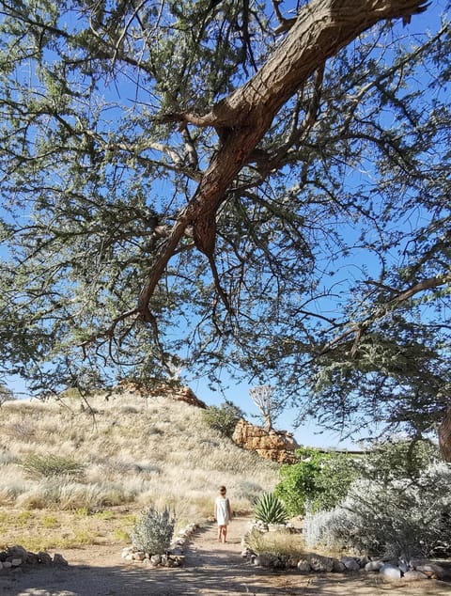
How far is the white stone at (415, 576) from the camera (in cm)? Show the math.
Endpoints: (403, 577), (427, 576)
Physical size ≈ 38.2 cm
Size in pixels = √((427 − 403)² + (577 − 576)²) = 24 px
Focal length ≈ 500 px
Depth = focal length × physical size ÷ size in pixels = 500 × 38.2 ÷ 24 = 795.8 cm
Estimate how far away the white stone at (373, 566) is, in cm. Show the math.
Endpoints: (364, 566), (382, 566)
Physical size ≈ 30.7 cm
Size in pixels = 382 − 364 = 18 px
Depth = focal length × physical size ÷ size in pixels = 500 × 30.7 ÷ 18 = 852.8 cm
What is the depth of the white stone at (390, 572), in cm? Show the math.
Endpoints: (379, 572), (401, 572)
Physical size ≈ 35.8 cm
Size in pixels = 401 − 379 = 22 px
Depth = focal length × physical size ÷ size in pixels = 500 × 35.8 ÷ 22 = 813.6 cm
